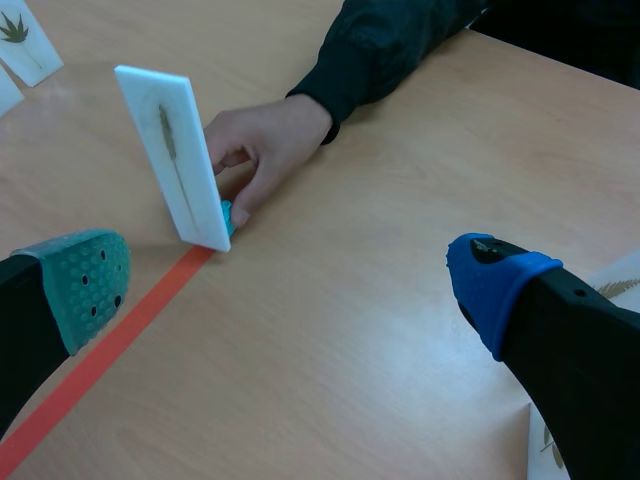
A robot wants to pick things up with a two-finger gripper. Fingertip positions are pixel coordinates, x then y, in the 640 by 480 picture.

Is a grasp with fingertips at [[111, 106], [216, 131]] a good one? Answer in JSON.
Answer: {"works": true}

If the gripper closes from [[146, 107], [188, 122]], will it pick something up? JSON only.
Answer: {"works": false, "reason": "too_narrow"}

